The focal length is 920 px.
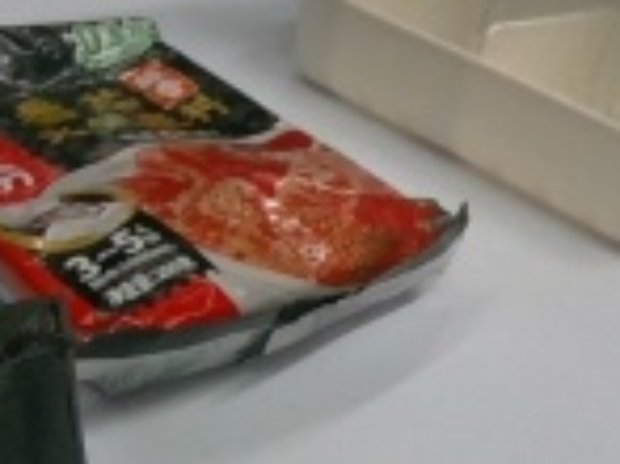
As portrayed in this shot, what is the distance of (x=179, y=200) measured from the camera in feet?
0.88

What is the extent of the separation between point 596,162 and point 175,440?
8.35 inches

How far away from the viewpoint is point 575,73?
466mm

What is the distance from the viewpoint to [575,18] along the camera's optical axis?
0.44 m

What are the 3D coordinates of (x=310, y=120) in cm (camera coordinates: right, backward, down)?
(0.1, -42.9, -5.0)

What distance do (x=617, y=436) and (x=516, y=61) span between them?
0.668 ft

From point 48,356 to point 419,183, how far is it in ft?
1.06

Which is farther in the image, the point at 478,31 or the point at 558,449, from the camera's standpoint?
the point at 478,31

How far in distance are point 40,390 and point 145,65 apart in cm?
33.0

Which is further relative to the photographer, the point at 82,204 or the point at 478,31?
the point at 478,31

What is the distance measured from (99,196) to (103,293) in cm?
4.8

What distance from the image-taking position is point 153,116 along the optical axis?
1.196ft

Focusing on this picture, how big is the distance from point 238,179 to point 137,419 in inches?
3.11

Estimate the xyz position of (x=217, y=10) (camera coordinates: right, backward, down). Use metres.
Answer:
(-0.050, -0.535, -0.123)

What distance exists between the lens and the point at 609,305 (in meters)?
0.34

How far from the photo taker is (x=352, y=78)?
1.441 ft

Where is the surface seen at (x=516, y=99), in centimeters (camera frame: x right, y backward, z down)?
(8.6, -37.8, -5.5)

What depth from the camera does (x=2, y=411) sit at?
75mm

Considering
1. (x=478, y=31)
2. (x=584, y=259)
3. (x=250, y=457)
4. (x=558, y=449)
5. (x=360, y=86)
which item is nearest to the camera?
(x=250, y=457)

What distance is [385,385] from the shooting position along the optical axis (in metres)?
0.27

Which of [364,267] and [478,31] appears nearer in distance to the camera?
[364,267]

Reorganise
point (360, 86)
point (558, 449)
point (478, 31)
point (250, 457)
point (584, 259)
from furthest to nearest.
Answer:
point (478, 31), point (360, 86), point (584, 259), point (558, 449), point (250, 457)

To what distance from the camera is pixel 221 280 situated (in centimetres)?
23.9
